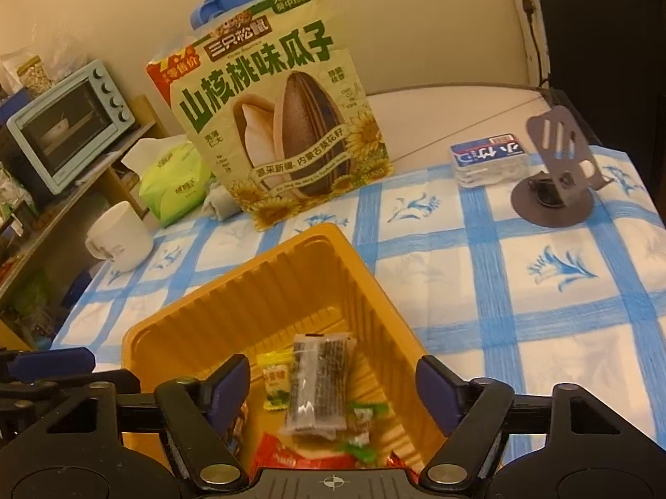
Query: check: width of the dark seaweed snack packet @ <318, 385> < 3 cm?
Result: No
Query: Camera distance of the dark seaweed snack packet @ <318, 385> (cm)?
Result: 26.4 cm
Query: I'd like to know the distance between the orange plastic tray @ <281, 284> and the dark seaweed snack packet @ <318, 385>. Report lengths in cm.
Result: 10.0 cm
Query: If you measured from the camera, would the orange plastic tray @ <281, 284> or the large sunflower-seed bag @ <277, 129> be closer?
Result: The orange plastic tray
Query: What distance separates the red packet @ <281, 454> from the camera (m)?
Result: 0.228 m
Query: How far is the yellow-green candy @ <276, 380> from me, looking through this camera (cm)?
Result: 28.7 cm
